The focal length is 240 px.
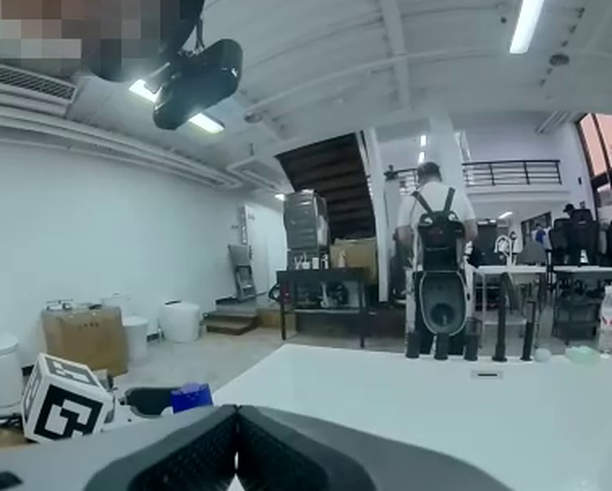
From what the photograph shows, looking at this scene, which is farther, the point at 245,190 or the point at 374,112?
the point at 245,190

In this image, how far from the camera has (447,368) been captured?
2.316 ft

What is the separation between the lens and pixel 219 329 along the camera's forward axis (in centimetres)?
316.5

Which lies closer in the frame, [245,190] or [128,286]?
[128,286]

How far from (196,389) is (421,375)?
701mm

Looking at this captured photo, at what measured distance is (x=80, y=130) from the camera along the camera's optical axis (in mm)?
1775

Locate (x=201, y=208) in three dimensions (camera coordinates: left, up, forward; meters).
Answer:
(1.776, 0.697, 3.996)

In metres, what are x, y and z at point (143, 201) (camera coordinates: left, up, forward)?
(2.201, 0.692, 2.907)

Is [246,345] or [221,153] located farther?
[221,153]

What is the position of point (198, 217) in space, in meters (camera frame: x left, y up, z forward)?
(1.797, 0.516, 3.894)

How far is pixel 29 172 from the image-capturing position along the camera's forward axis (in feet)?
5.033

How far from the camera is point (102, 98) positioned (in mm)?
1876

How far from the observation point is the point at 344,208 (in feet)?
15.136

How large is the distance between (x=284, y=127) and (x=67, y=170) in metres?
2.885

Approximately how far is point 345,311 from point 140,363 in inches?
91.52

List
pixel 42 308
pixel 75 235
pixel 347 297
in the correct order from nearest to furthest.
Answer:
1. pixel 42 308
2. pixel 75 235
3. pixel 347 297

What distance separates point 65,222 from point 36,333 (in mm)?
1272

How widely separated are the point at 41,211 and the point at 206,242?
8.563ft

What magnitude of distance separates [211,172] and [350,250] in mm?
2454

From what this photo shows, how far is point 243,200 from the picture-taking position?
522.6 centimetres

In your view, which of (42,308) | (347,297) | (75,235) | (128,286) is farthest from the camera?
(347,297)

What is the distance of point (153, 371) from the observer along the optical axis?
69.48 inches

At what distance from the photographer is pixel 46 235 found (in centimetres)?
166.0
